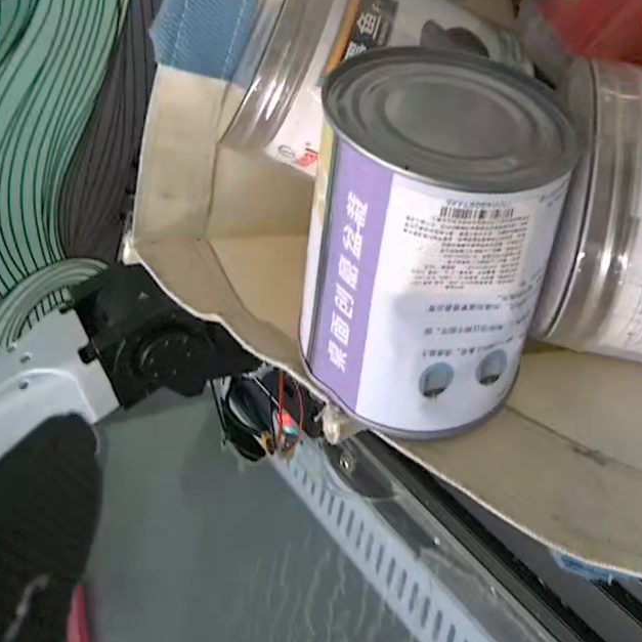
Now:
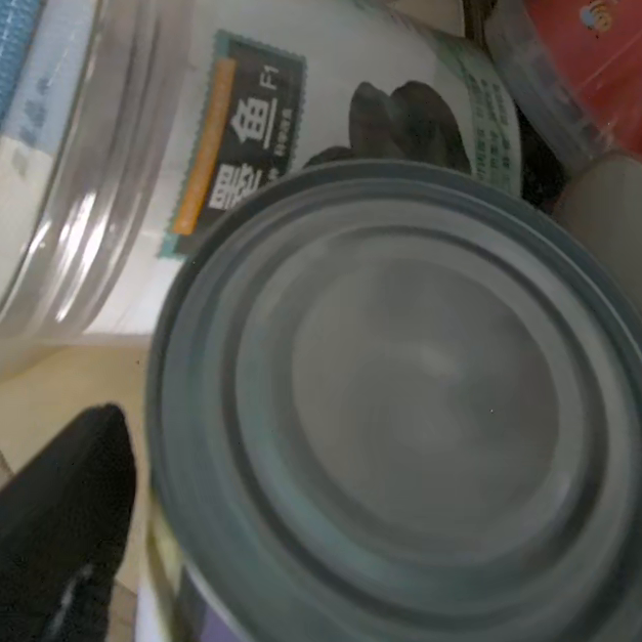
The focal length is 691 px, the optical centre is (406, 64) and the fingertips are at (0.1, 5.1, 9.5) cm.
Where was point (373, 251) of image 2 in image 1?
[420, 80]
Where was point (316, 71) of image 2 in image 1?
[404, 9]
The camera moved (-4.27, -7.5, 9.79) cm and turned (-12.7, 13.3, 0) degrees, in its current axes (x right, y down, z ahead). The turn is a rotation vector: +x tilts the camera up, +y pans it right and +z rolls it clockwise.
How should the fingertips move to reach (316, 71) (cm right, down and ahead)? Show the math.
Same point in image 1: (404, 9)
Lens distortion: small
Corrected for the turn = (404, 9) rotated by (12.7, -13.3, 0) degrees = (236, -155)
Disparity in y = -155 - 71 = -226 px
Pixels from centre = -155 - 64 = -219 px
Depth = (focal length * move down - pixels from centre * move ahead) / disparity = (691 * (-7.5) - (-219) * 9.79) / (-226) = (-5182.5 - (-2144.01)) / (-226) = -3038.49 / (-226) = 13.4 cm
Right of the camera = (x - centre x) * depth / focal length = (316 - 406) * 13.4 / 691 = -1.7 cm
Down from the camera = (y - centre y) * depth / focal length = (71 - 64) * 13.4 / 691 = 0.1 cm
Offset = (right, down, depth) - fingertips = (-1.7, 0.1, 13.4) - (0.1, 5.1, 9.5) = (-1.8, -5.0, 3.9) cm
Between the fingers? no
